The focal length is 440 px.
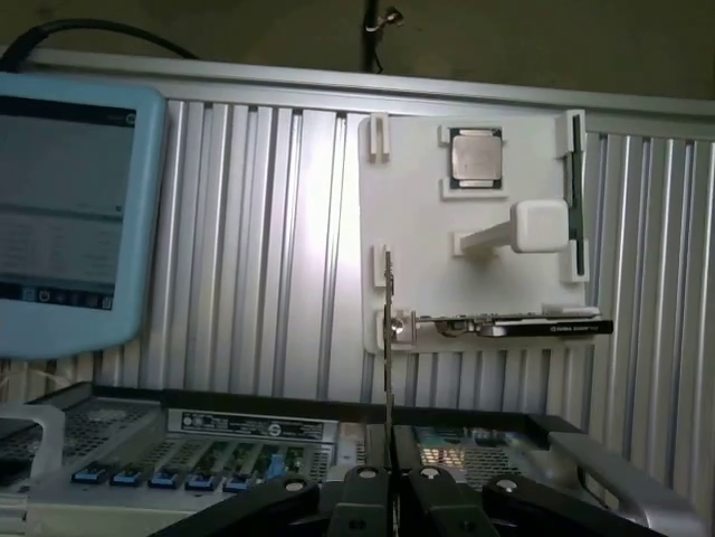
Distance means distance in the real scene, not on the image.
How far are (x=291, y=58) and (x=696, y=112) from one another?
1.10 meters

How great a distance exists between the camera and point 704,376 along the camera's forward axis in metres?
0.39

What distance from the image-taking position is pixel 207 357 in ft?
1.26

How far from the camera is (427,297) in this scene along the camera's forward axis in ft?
1.25

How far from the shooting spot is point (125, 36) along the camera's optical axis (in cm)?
125.0

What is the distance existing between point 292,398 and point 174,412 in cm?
9.9

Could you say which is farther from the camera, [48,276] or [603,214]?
[603,214]

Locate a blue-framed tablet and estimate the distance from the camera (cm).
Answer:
[67, 213], 35.2 cm

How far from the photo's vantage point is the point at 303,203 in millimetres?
392

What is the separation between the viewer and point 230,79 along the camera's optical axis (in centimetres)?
39.2

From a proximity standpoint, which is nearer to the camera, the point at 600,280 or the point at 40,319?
the point at 40,319

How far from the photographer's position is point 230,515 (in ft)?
0.28

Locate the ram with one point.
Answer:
(388, 369)

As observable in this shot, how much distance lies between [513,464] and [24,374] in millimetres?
409

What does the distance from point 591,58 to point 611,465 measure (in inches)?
53.73

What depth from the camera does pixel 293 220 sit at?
39.1 cm

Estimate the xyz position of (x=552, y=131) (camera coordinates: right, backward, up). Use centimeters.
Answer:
(17.3, -38.6, 12.6)

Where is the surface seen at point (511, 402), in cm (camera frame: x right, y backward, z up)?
(13.9, -39.4, -11.5)

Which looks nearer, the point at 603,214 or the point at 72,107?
the point at 72,107
